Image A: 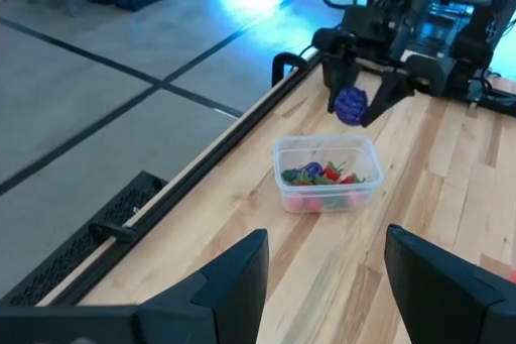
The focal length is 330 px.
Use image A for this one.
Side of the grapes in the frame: right.
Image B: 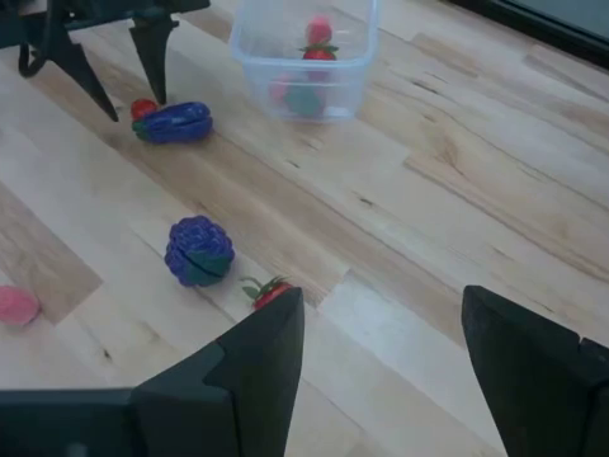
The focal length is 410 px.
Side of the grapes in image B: left.
